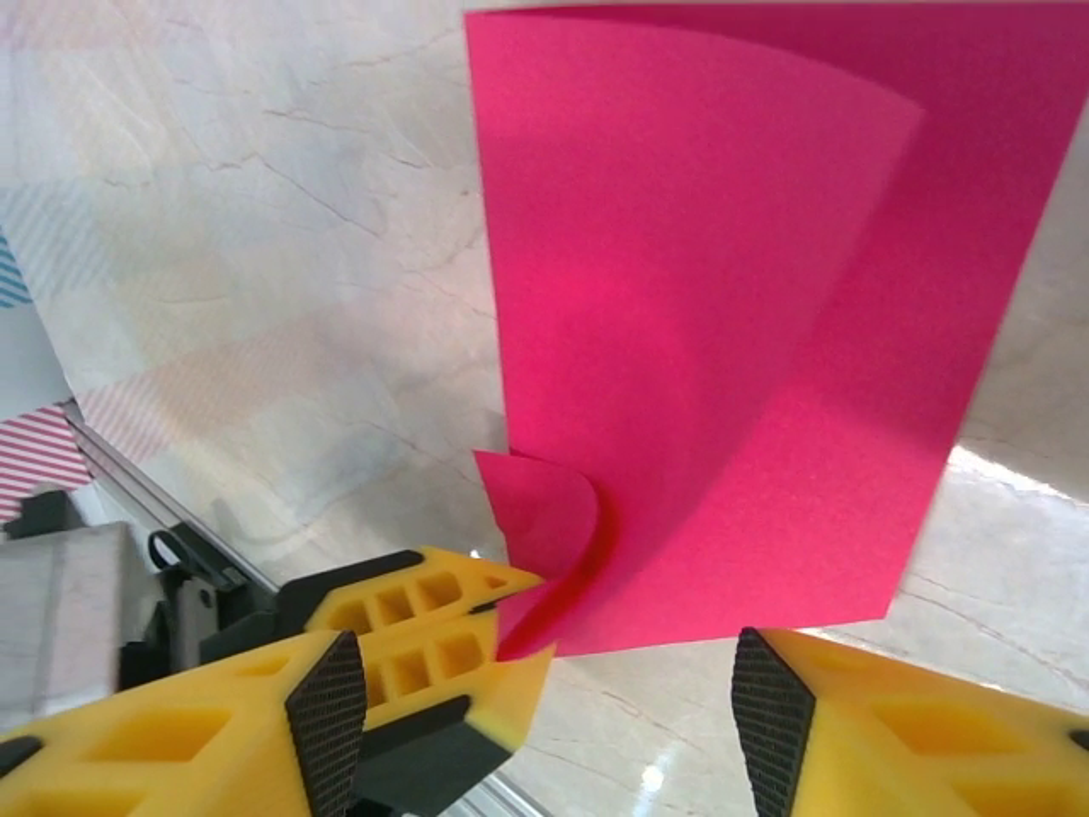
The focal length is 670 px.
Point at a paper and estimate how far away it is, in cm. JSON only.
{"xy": [686, 174], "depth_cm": 11.7}
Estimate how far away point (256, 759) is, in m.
0.06
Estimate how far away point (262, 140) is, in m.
0.20
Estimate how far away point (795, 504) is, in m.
0.13
